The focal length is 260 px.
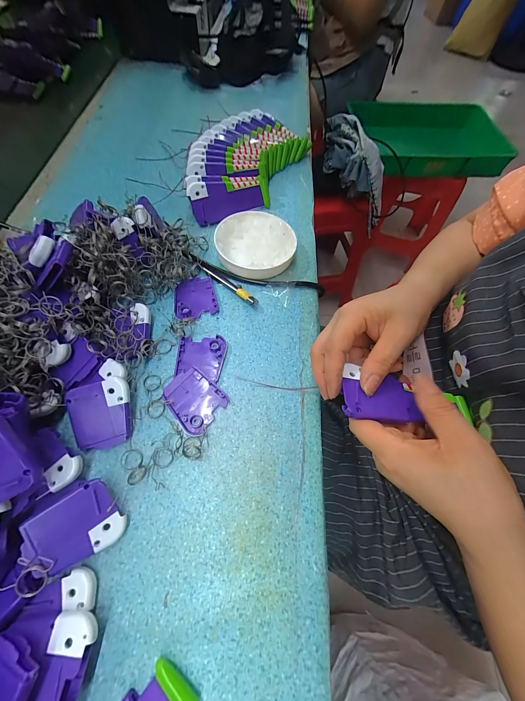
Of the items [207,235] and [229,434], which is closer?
[229,434]

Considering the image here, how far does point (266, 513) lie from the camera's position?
236 mm

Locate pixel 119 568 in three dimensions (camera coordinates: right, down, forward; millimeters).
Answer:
(-116, 177, 214)

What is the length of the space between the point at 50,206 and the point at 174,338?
29.8 centimetres

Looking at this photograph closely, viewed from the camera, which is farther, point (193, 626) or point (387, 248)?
point (387, 248)

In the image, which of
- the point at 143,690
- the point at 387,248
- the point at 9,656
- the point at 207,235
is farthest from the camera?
the point at 387,248

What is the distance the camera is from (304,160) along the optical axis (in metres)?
0.471

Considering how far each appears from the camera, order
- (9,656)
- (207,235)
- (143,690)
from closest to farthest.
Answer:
(9,656) → (143,690) → (207,235)

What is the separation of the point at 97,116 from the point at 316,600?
79.4 centimetres

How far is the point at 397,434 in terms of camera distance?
0.657 feet

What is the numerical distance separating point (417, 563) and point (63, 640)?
30.9 centimetres

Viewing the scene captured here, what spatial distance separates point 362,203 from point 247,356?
0.766 metres

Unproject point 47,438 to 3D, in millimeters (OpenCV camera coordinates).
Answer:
(-188, 77, 231)

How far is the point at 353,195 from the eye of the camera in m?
0.804

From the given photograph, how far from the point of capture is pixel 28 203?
383mm

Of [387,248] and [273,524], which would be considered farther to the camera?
[387,248]

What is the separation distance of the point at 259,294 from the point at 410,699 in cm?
67.7

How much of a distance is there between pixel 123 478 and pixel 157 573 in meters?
0.081

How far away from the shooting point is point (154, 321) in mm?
315

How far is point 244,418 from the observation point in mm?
272

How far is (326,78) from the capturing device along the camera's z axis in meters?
0.995

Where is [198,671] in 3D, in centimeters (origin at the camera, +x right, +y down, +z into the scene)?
(-4.6, 23.2, 19.1)

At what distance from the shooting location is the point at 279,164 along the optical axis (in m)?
0.441
